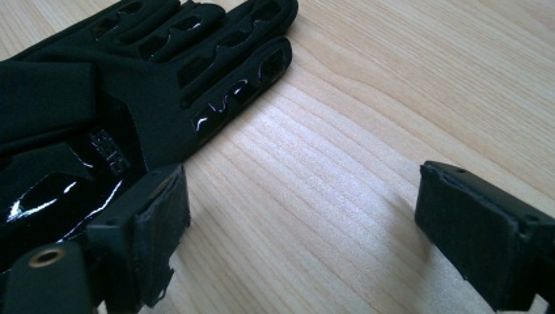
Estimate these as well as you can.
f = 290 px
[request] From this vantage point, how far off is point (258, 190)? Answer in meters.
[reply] 0.109 m
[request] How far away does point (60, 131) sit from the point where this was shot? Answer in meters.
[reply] 0.109 m
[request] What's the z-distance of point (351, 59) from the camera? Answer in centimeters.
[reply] 14.1 cm
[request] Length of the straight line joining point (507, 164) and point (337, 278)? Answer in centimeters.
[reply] 8.5 cm
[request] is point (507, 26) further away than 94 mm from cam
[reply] yes
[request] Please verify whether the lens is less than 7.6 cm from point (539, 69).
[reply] no
